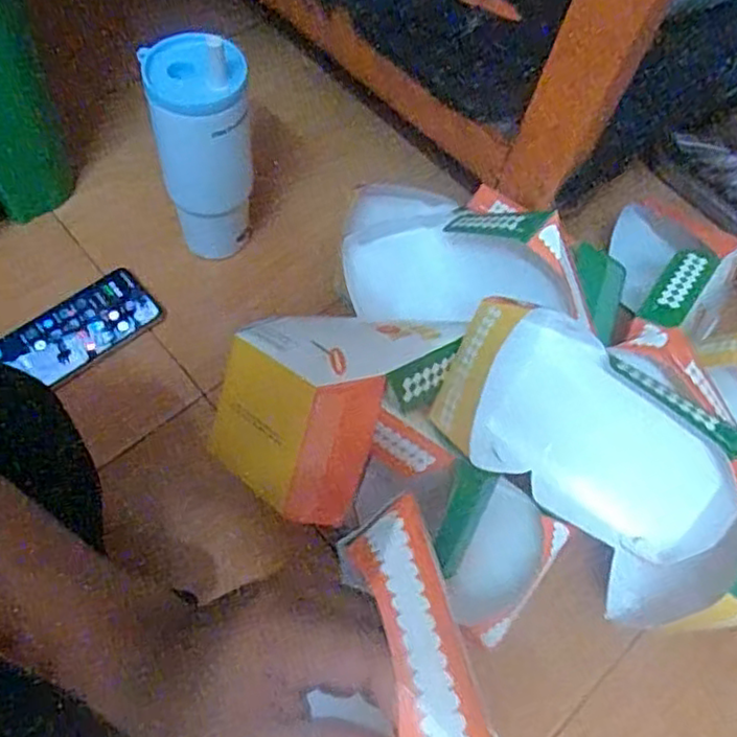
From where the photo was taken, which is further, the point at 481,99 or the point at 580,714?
the point at 481,99

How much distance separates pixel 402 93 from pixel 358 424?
546mm

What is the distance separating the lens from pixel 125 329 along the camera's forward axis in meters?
0.672

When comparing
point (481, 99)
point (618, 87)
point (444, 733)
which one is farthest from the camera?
point (481, 99)

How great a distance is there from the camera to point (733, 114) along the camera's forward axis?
93.1cm

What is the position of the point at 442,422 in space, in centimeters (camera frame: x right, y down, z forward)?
(5.0, 3.6, 47.3)

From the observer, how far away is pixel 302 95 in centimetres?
83.3

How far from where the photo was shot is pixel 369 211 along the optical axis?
0.640 meters

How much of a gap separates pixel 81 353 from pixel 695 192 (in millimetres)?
701

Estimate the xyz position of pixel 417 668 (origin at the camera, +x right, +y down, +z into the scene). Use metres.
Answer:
(0.015, 0.094, 0.225)

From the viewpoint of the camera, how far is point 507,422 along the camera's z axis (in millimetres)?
575

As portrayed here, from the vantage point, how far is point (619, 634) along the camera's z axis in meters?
0.606

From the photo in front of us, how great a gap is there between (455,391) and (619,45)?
31.8cm

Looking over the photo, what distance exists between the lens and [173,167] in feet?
1.970

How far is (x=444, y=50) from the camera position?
806mm

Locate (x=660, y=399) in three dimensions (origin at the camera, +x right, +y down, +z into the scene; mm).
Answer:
(197, 20, 480)

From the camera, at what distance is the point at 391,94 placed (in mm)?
844

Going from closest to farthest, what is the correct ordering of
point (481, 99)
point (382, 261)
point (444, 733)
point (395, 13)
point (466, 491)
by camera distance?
point (444, 733) → point (466, 491) → point (382, 261) → point (395, 13) → point (481, 99)

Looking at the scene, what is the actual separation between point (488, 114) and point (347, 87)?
185mm

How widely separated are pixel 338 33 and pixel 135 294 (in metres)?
0.384

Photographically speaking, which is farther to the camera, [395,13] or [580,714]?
[395,13]

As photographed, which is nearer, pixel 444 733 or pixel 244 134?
pixel 444 733

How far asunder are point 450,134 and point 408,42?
137 millimetres
